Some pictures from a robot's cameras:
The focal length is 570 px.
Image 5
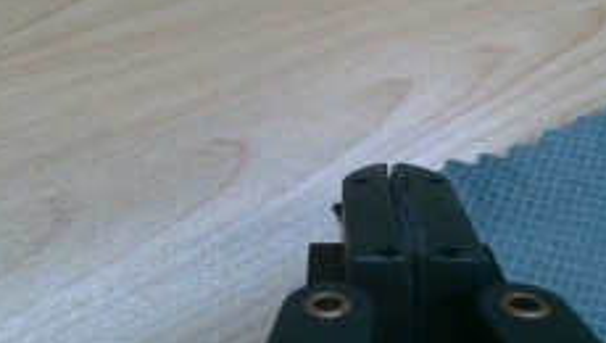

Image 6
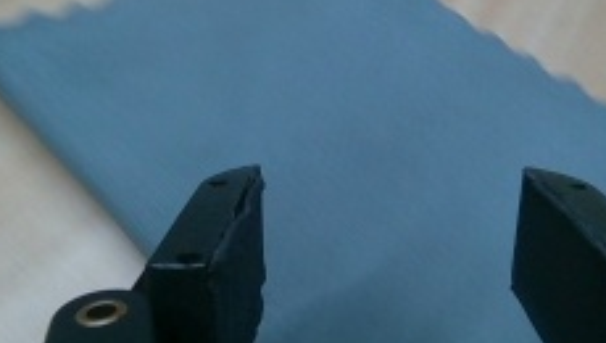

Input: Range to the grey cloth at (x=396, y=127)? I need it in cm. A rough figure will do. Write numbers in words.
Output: sixteen centimetres
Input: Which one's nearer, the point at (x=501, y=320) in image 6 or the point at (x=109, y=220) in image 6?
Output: the point at (x=501, y=320) in image 6
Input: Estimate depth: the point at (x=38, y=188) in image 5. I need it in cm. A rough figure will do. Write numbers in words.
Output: thirteen centimetres
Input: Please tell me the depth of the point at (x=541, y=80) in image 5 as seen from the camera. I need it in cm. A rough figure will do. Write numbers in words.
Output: seventeen centimetres
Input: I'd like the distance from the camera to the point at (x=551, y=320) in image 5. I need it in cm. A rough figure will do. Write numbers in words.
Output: seven centimetres
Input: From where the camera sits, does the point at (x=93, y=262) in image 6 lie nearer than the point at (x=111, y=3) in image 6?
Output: yes
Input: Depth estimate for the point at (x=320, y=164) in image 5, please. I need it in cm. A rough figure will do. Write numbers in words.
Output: fourteen centimetres
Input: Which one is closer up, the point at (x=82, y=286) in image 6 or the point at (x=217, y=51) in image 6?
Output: the point at (x=82, y=286) in image 6
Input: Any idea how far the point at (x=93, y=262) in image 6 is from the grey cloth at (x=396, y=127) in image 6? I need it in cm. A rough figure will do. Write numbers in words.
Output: nine centimetres
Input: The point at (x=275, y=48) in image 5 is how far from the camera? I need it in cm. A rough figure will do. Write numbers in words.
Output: sixteen centimetres
